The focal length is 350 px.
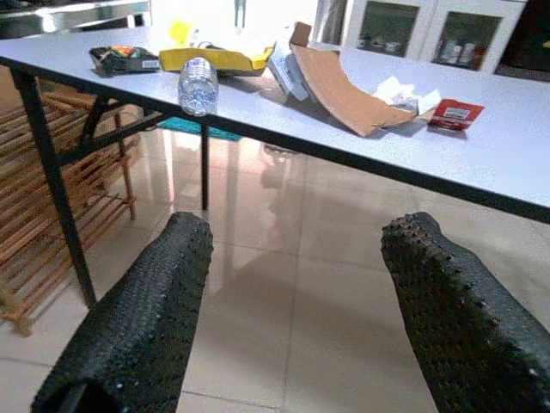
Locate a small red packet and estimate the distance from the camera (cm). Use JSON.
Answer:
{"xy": [455, 114], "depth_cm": 43.7}

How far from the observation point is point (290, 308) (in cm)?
100.9

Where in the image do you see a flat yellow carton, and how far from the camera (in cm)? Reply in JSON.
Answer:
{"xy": [224, 58], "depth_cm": 49.9}

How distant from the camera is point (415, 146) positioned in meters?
0.402

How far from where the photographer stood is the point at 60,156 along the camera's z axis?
744 mm

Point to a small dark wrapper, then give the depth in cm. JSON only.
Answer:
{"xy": [124, 58], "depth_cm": 50.3}

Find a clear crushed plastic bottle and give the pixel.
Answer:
(198,85)

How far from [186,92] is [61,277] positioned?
0.887 meters

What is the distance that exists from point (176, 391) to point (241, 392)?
0.844 metres

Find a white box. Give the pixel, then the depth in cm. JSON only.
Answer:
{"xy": [287, 70], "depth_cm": 44.2}

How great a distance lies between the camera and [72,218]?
2.628 ft

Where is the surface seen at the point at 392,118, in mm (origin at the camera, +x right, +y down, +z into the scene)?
(146, -105, 440)

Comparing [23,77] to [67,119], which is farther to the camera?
[67,119]

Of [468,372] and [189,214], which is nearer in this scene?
[468,372]

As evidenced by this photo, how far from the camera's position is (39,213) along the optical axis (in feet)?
2.950

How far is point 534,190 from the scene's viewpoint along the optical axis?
344 millimetres

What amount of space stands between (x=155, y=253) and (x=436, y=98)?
1.423 ft

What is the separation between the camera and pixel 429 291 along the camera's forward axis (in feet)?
0.254

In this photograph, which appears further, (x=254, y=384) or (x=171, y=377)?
(x=254, y=384)

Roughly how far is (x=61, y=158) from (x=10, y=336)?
0.496 meters

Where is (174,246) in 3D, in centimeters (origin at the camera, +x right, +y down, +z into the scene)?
(-2.3, 1.0, 7.8)

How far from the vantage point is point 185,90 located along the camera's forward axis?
0.414 m
